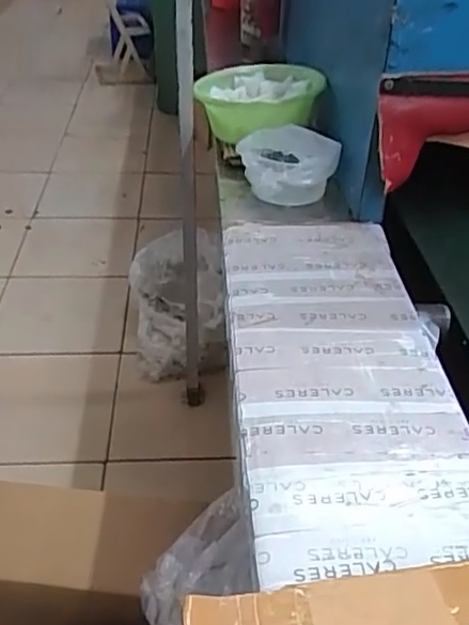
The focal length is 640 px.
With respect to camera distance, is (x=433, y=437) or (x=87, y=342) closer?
(x=433, y=437)

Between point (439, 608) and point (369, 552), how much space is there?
0.058m

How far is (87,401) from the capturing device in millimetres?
1804

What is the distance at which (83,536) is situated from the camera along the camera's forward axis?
3.303 ft

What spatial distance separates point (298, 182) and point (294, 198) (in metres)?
0.029

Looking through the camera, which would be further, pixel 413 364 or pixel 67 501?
pixel 67 501

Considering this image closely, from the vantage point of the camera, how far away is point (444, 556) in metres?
0.430

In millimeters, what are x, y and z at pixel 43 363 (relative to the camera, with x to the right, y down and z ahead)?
(-579, 157, 1953)

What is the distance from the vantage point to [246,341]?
0.624 meters

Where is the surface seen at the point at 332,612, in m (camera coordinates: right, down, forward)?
(0.060, 0.184, 0.380)

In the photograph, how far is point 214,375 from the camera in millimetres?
1832

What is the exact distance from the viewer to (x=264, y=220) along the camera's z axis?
0.833m

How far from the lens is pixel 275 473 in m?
0.487

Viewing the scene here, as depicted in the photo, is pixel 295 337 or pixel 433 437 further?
pixel 295 337

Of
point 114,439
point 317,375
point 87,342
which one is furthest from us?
point 87,342

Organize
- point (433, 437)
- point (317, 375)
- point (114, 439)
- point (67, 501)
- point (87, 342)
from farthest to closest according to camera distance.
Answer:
1. point (87, 342)
2. point (114, 439)
3. point (67, 501)
4. point (317, 375)
5. point (433, 437)

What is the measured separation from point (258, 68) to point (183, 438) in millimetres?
1020

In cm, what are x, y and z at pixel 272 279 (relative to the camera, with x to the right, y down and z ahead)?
(4.3, -3.6, 71.3)

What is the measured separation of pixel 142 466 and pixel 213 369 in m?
0.362

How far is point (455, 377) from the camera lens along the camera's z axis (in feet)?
2.093

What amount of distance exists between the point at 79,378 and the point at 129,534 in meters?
0.971

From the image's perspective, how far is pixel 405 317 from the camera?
665mm

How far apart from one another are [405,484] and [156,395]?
4.467ft
